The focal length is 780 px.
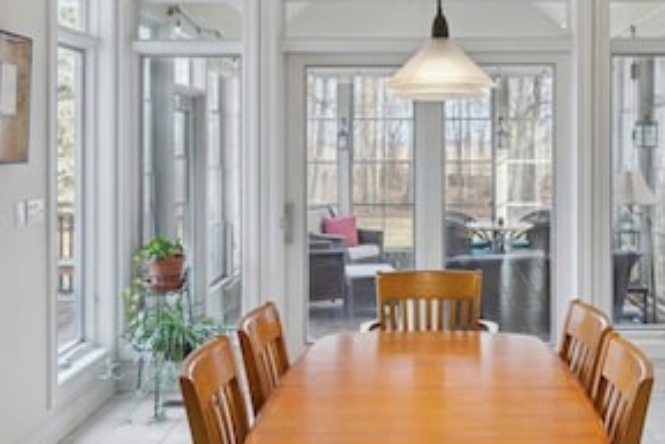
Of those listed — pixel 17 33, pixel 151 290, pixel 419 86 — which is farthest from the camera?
pixel 151 290

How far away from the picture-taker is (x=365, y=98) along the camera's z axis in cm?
467

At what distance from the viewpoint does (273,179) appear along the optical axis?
4532mm

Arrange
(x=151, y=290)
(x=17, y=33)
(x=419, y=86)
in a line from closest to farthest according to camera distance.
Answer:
(x=419, y=86)
(x=17, y=33)
(x=151, y=290)

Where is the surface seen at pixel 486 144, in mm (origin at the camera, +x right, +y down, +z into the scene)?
(928, -466, 4611)

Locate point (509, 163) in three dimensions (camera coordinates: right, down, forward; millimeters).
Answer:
(1064, -355, 4594)

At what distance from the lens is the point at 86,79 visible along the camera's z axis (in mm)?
4515

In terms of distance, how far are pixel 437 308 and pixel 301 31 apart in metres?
2.09

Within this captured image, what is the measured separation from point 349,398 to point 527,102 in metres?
2.85

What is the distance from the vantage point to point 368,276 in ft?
15.7

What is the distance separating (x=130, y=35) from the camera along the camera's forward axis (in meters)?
4.67

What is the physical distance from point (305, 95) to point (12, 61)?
5.67ft

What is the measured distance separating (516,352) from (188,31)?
3.09 metres

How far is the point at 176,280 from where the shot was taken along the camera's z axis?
14.1 feet

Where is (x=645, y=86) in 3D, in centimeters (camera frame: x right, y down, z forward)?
(186, -80, 443)

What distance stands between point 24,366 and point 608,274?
119 inches

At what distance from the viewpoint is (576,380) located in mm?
2349

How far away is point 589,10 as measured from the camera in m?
4.26

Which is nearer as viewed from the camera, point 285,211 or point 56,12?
point 56,12

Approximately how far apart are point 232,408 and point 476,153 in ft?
9.16

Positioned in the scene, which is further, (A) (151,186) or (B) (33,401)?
(A) (151,186)

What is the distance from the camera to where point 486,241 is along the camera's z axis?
15.3 feet
